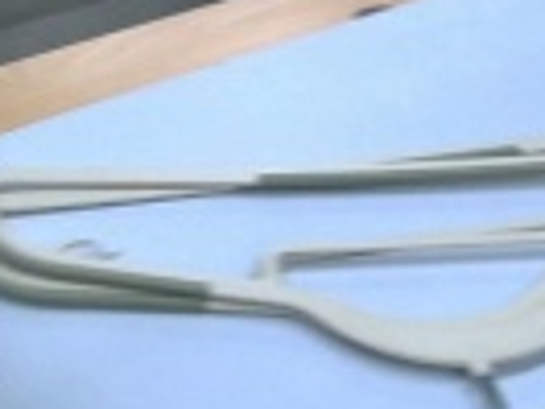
distance from camera to pixel column 534, row 179: 44.8 cm
sensor-to-pixel column 175, row 216 distance: 41.8 cm
pixel column 262, row 187 observed depth: 43.5 cm
more distant: pixel column 76, row 237 or pixel column 340, row 72: pixel column 340, row 72
depth at pixel column 150, row 249: 39.9 cm
pixel column 150, row 249 ↔ pixel column 175, row 216 distance: 2.5 cm
